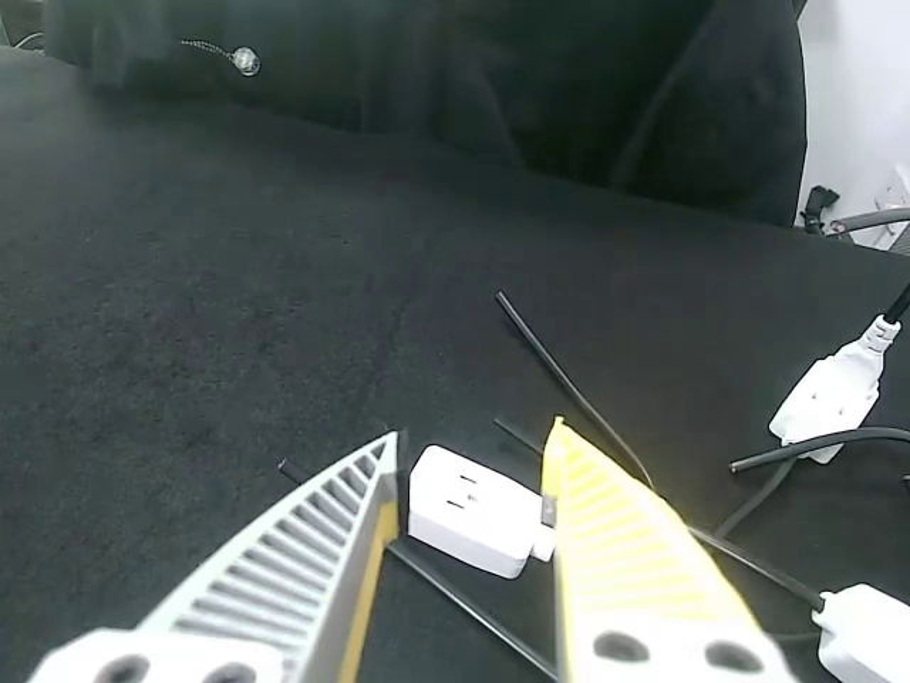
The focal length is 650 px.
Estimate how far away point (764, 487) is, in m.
0.27
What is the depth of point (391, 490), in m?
0.11
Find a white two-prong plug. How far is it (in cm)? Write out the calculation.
Pixel: (469, 511)
Edges: (459, 558), (501, 474)
Size in pixels = sqrt((501 - 459)^2 + (558 - 474)^2) = 94 px
True size: about 3.3 cm
Depth = focal length * true size / size in pixels = 650 * 3.3 / 94 = 22.8 cm
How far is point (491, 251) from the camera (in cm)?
36.7
